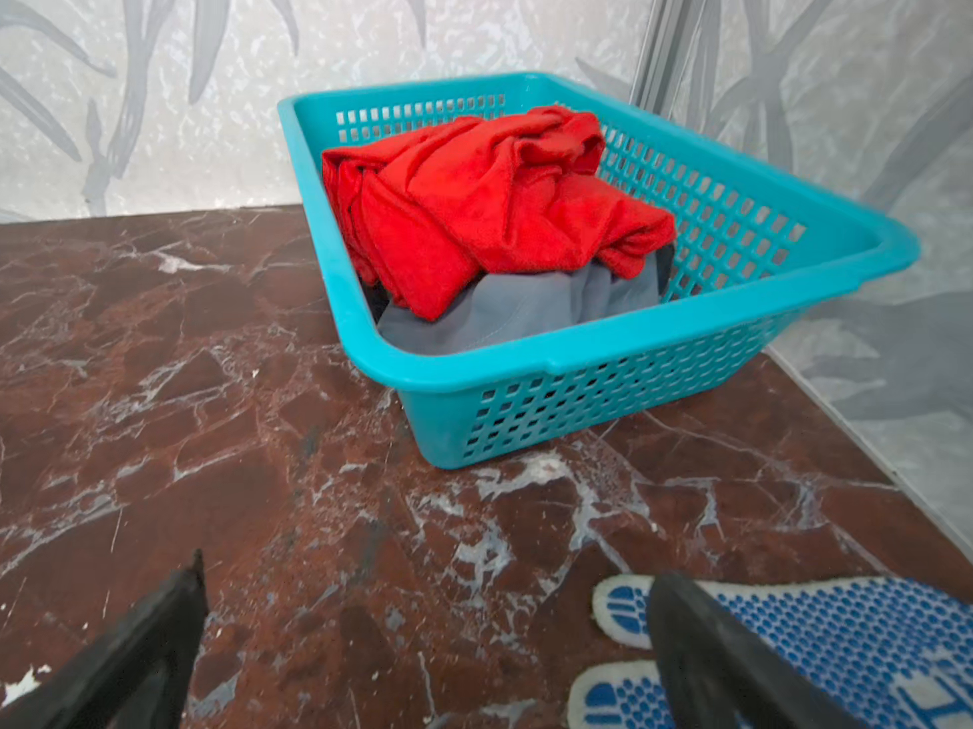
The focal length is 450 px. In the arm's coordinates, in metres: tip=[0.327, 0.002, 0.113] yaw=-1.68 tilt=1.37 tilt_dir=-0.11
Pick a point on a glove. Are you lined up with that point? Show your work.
Glove: pixel (850, 643)
Spot straight below the gripper: below the image
Error right in the image ≈ 0.166 m
Error up in the image ≈ 0.022 m
Image right, in the arm's axes = (cos(yaw), sin(yaw)) = (cos(-1.68), sin(-1.68)) = (-0.109, -0.994)
Image up, in the arm's axes = (-sin(yaw), cos(yaw)) = (0.994, -0.109)
Move = error right × image right + error up × image up = 0.166 × (-0.109, -0.994) + 0.022 × (0.994, -0.109) = (0.004, -0.167) m
Target = tip + move = (0.327, 0.002) + (0.004, -0.167) = (0.331, -0.165) m
Distance to move = √(0.004² + (-0.167)²) = 0.167 m
Lined up (within 0.02 m)? 0.167 ≥ 0.02, so no
